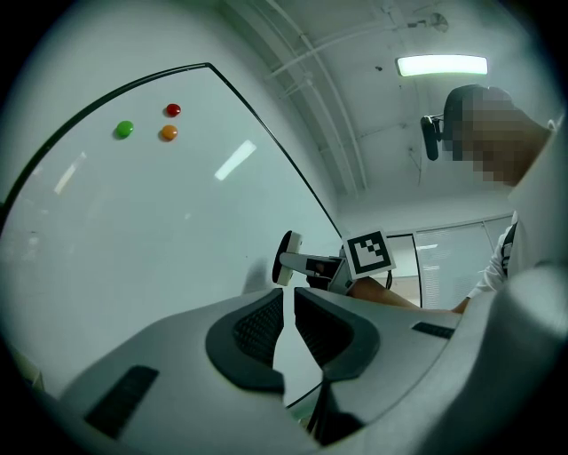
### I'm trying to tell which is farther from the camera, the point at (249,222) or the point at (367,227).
The point at (367,227), by depth.

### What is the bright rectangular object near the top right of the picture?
It is a ceiling light.

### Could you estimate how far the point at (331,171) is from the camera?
I'd estimate 243.7 cm.

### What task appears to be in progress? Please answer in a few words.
Wiping a whiteboard

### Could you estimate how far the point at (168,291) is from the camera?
Around 15.1 cm.

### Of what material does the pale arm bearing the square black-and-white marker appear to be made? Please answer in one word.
Plastic

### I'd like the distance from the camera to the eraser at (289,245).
It's roughly 26.4 cm from the lens.

